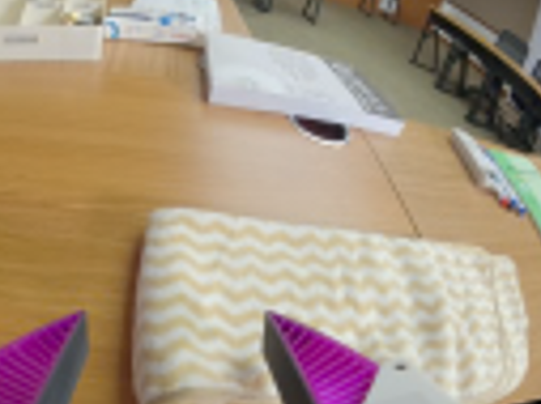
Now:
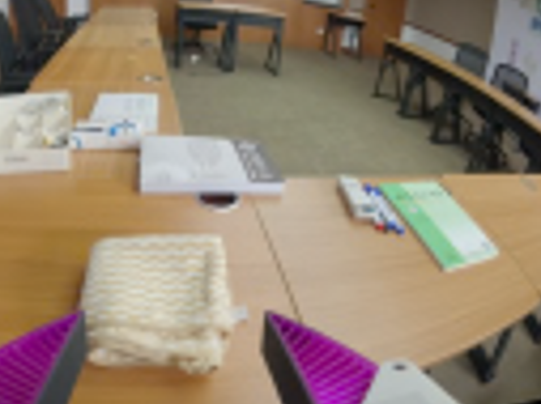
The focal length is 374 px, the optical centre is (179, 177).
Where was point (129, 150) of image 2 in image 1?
[188, 47]
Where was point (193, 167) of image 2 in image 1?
[286, 79]
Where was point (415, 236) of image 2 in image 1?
[531, 220]
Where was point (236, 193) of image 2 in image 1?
[344, 124]
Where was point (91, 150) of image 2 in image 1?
[132, 42]
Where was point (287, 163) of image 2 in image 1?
hidden
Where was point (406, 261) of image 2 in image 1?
[531, 252]
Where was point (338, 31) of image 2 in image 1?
out of view
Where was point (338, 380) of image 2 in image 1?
on the gripper
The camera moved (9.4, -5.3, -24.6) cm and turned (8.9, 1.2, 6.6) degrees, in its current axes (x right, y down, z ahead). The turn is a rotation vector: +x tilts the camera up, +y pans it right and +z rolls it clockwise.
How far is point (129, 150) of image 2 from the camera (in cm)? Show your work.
Same point in image 1: (188, 47)
Lens distortion: too large to triangulate
Estimated depth ≈ 83.9 cm
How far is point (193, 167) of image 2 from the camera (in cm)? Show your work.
Same point in image 1: (286, 79)
Lens distortion: too large to triangulate
Estimated depth ≈ 74.2 cm
